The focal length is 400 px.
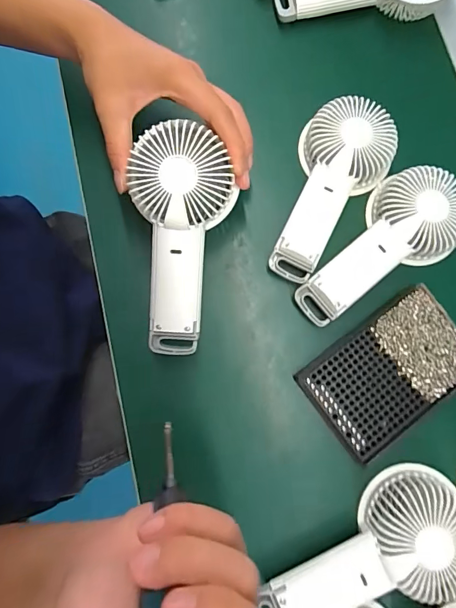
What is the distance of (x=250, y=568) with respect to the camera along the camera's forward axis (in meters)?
0.185

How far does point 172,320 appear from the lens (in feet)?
1.045

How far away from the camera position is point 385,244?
335mm

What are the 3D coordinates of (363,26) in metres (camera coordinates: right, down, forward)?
(0.147, -0.300, 0.388)

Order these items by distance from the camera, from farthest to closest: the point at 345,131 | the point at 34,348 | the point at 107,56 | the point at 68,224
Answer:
the point at 68,224 → the point at 34,348 → the point at 345,131 → the point at 107,56

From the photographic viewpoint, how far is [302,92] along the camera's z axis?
44.6cm

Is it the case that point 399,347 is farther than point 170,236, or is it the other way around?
point 399,347

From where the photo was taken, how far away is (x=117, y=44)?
0.917ft

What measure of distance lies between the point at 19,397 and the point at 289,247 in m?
0.267

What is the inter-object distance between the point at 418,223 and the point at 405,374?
0.428 feet

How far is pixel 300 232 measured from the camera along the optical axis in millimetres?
342

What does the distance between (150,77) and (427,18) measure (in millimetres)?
309

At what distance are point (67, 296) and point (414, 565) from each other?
372 millimetres

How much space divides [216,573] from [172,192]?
22.3 centimetres

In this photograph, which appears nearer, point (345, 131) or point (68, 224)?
point (345, 131)

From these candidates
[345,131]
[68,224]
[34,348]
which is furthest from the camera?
[68,224]

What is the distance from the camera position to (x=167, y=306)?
316 millimetres

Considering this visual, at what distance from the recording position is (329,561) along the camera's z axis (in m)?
0.329

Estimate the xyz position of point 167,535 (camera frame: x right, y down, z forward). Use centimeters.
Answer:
(-2.6, 10.0, 19.1)

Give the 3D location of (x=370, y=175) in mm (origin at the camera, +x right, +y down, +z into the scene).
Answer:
(131, -119, 345)

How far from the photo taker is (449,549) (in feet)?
1.007

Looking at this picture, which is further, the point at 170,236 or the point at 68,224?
the point at 68,224
